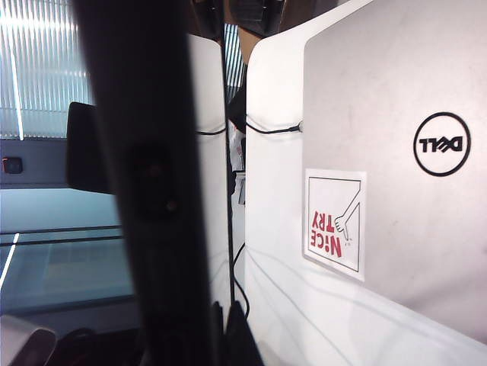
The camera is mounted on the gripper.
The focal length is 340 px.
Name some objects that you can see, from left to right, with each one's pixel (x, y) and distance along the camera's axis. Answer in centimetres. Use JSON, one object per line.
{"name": "black monitor", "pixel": [86, 170], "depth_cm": 143.4}
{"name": "silver Dell laptop", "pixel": [395, 160], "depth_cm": 25.0}

